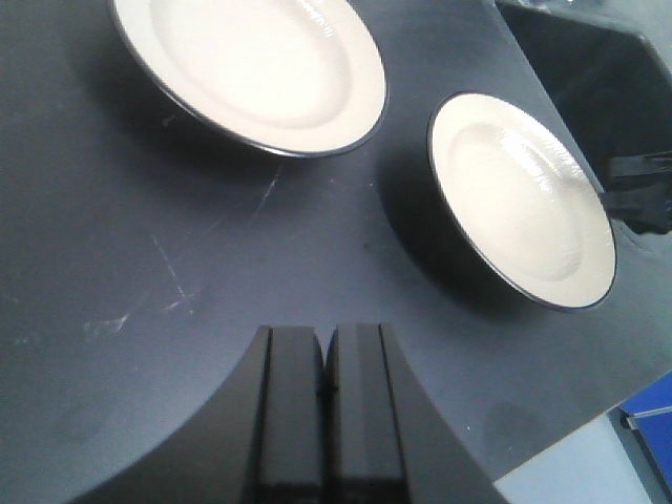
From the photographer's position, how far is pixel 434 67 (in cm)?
59.3

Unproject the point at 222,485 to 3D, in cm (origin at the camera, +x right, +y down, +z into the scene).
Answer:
(-1.2, 3.1, 6.4)

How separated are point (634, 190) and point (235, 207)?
0.38 metres

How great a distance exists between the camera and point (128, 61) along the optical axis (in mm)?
385

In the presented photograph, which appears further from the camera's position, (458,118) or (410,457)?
(458,118)

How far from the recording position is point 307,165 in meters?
0.42

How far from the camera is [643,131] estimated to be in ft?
3.22

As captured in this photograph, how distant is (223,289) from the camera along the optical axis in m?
0.33

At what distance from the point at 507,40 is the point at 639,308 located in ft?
1.23

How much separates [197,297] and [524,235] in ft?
0.97

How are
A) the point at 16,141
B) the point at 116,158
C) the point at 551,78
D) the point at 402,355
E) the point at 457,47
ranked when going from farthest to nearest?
the point at 551,78, the point at 457,47, the point at 116,158, the point at 16,141, the point at 402,355

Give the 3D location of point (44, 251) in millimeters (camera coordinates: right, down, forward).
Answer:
(-155, 12, 290)

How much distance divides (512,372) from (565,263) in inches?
4.59

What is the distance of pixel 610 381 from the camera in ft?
1.56

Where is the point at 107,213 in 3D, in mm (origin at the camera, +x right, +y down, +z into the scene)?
(-132, -10, 320)

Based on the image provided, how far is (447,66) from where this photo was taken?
0.61m

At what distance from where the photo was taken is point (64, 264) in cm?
29.2

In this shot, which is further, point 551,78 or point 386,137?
point 551,78

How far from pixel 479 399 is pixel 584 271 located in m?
0.16

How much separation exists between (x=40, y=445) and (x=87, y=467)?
24 mm

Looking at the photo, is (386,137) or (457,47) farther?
(457,47)

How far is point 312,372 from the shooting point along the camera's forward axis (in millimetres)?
94

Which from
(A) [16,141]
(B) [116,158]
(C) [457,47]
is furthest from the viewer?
(C) [457,47]
